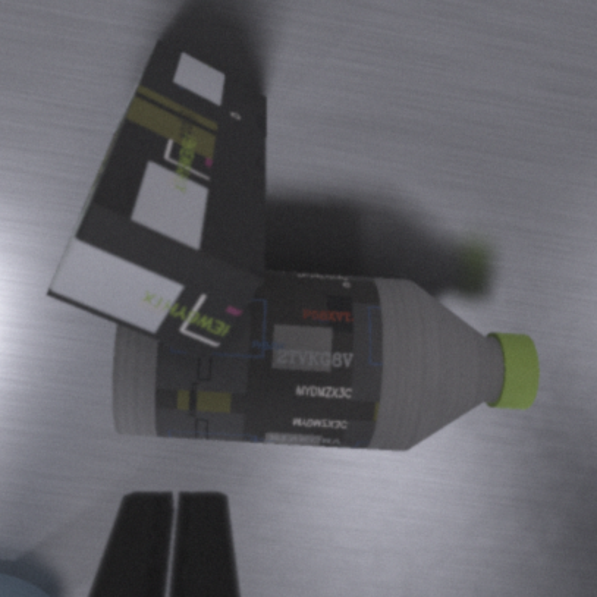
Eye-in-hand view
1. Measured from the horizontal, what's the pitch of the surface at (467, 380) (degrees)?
44°.
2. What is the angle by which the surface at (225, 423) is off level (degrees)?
5°.
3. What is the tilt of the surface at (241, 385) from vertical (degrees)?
66°.
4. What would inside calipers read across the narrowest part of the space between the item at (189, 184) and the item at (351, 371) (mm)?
34 mm.
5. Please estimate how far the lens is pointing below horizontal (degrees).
51°.
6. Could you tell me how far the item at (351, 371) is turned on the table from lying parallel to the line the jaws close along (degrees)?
3°.
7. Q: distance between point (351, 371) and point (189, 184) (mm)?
103 mm.
